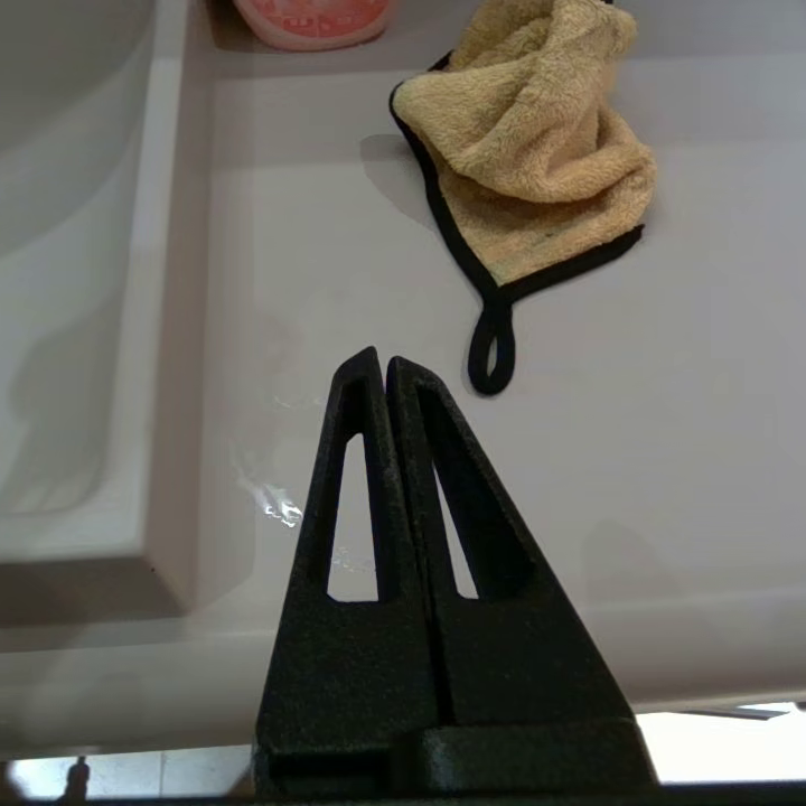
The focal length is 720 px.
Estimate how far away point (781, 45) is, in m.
0.42
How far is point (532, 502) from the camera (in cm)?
27.8
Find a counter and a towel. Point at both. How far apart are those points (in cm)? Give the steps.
Counter: at (737, 448), depth ≈ 28.7 cm
Towel: at (532, 147), depth ≈ 30.5 cm
Difference across the image ≈ 14.9 cm
Depth difference = 30.5 - 28.7 = 1.8 cm
Total distance = √(difference across the image² + depth difference²) = √(14.9² + 1.8²) = 15.0 cm
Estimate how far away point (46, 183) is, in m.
0.39
